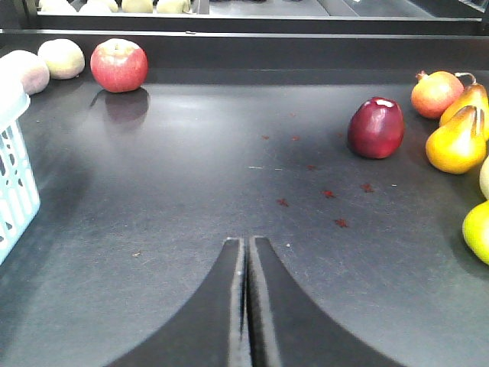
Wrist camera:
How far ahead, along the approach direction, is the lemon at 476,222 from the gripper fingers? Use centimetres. 25.4 cm
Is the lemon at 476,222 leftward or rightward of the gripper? Right
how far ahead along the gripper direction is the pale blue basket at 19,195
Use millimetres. 266 mm
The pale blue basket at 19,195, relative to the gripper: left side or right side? Left
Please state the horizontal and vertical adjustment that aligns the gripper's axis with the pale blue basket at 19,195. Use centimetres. Left 23.3 cm, down 9.6 cm
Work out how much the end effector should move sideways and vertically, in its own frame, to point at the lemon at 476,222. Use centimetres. Right 25.0 cm, down 12.5 cm
